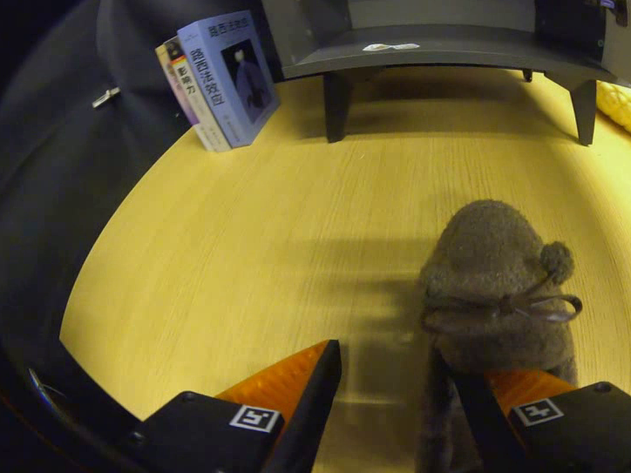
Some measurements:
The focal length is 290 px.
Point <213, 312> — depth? That's 23.6 centimeters.
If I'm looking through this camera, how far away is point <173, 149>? Maybe 52.7 centimeters.
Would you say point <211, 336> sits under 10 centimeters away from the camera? nope
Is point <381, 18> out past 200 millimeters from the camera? yep
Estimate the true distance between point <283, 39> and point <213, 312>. Around 29.8 centimeters.
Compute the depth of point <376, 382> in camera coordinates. Approximately 15.3 centimeters.
